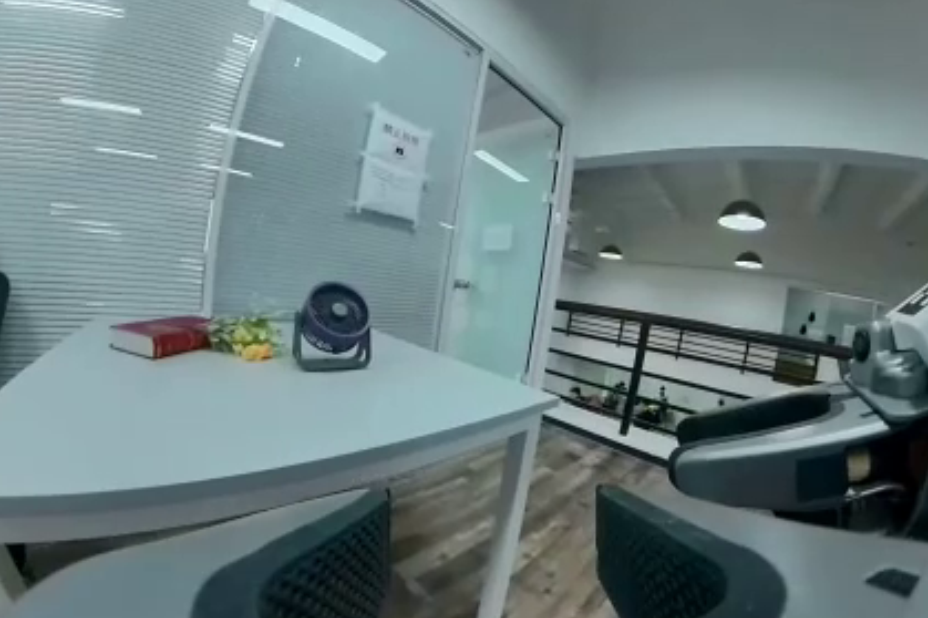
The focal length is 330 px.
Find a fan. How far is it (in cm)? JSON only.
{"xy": [333, 317], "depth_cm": 69.2}
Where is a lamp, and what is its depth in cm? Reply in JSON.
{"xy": [743, 215], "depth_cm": 295.3}
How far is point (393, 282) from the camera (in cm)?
154.0
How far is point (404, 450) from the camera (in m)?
0.45
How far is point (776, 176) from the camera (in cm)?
263.4
